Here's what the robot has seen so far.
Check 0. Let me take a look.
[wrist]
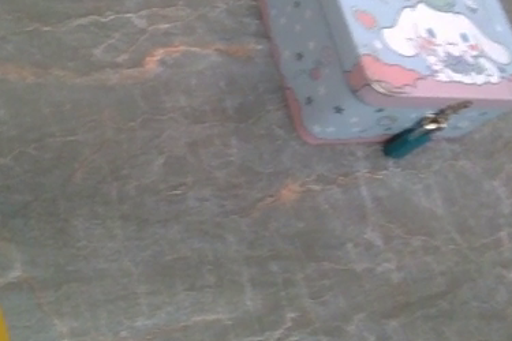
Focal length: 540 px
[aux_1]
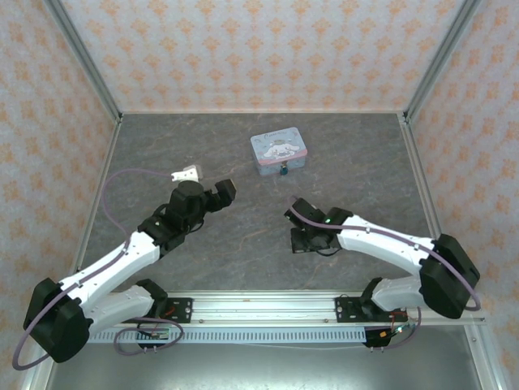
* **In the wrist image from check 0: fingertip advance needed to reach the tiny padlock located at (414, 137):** 25.9 cm
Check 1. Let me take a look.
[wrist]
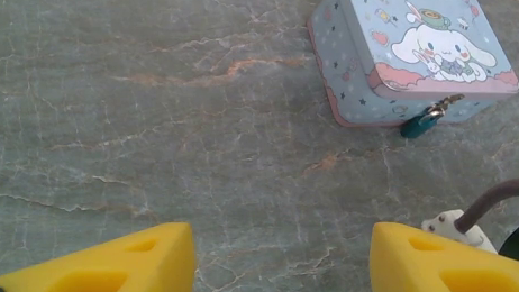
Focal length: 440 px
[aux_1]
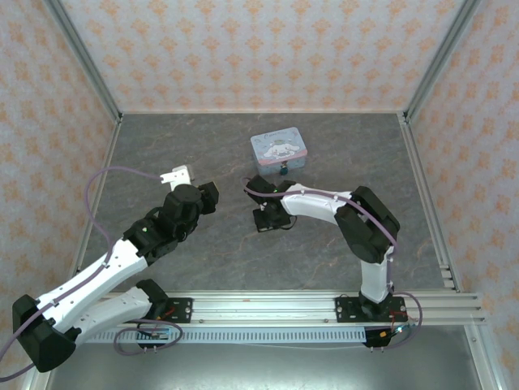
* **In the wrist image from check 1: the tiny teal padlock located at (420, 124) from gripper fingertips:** 34.4 cm
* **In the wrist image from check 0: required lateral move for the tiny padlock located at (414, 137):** right
